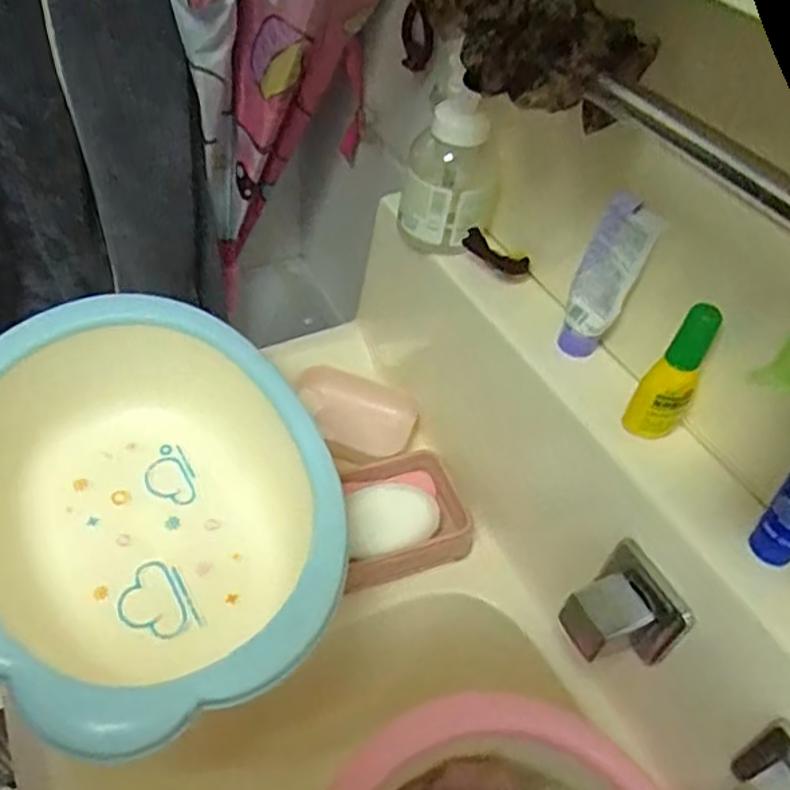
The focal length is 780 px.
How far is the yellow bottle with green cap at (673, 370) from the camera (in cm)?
45.7
